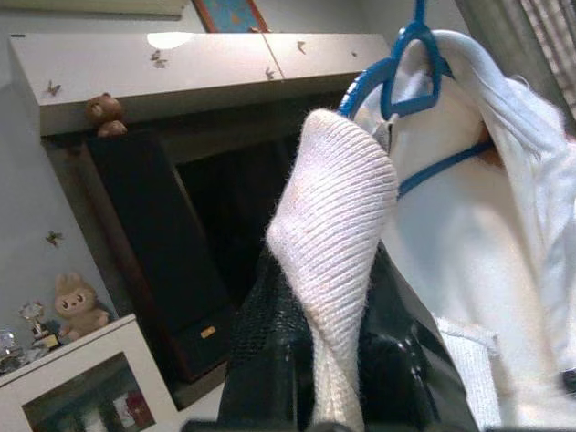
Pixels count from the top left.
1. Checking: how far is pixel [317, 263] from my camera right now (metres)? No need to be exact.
0.06 meters
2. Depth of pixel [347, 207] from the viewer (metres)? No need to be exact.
0.06 meters
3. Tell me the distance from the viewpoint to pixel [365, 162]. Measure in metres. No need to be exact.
0.06 meters
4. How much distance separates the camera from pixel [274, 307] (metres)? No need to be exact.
0.06 meters
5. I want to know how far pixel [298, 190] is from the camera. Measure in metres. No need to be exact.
0.07 meters
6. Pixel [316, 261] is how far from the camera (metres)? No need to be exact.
0.06 meters
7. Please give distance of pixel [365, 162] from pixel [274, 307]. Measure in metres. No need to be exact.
0.03 meters
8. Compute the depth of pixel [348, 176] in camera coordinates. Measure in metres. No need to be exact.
0.06 meters
